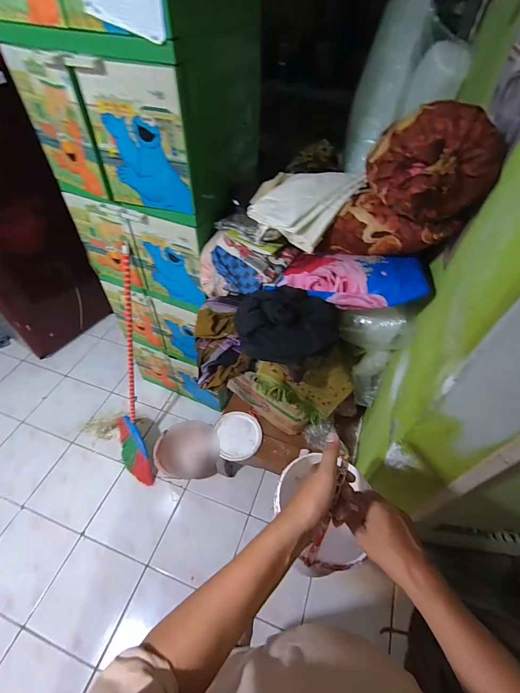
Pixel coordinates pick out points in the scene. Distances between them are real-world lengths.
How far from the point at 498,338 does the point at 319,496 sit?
313mm

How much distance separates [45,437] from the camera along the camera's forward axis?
5.348 ft

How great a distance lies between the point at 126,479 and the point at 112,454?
15.2 centimetres

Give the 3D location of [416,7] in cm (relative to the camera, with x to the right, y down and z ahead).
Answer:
(66.8, -144.6, 138.5)

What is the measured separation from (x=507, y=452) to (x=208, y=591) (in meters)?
0.55

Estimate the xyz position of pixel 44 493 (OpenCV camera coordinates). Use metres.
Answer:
(-0.971, 0.664, 1.467)

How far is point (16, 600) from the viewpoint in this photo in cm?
123.5

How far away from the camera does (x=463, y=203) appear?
60.8 centimetres

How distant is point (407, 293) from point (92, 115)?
0.86 metres

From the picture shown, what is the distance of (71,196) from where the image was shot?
3.392 ft

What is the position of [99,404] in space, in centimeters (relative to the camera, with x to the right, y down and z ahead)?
(-86.0, 31.1, 173.7)

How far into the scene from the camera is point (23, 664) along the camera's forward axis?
1.15m

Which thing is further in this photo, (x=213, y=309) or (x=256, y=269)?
(x=213, y=309)

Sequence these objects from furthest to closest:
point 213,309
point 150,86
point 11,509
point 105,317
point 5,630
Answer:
1. point 105,317
2. point 11,509
3. point 5,630
4. point 213,309
5. point 150,86

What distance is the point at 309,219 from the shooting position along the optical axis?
0.79m

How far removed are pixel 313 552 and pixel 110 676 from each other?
0.958 ft

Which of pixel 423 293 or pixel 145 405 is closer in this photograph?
pixel 423 293

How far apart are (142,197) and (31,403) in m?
1.43

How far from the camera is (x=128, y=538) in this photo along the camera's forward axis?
1.35 meters

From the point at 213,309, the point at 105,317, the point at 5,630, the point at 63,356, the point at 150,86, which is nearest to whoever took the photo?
the point at 150,86

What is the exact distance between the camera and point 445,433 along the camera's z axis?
1.972ft

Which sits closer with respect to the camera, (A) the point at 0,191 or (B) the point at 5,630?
(B) the point at 5,630

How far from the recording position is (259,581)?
368 mm
